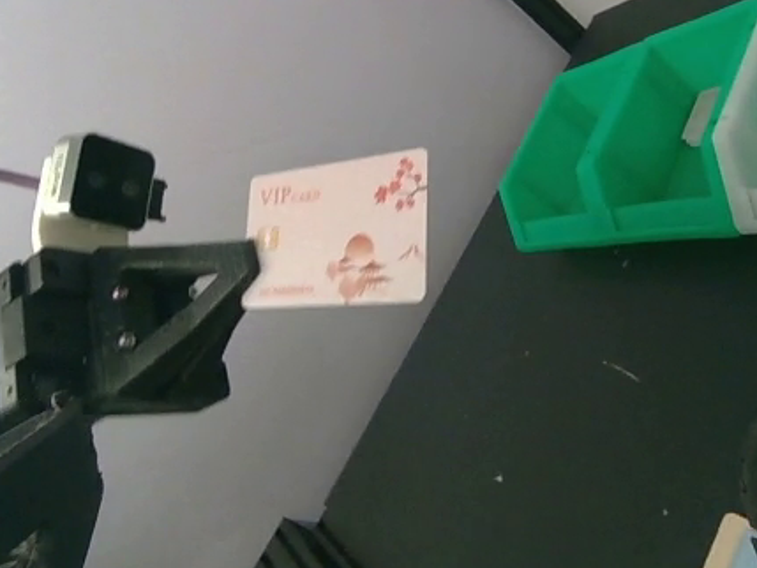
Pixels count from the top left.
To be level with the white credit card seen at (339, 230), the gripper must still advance 15.3 centimeters.
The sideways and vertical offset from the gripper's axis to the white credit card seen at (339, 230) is 2.8 centimeters left and 4.8 centimeters down.
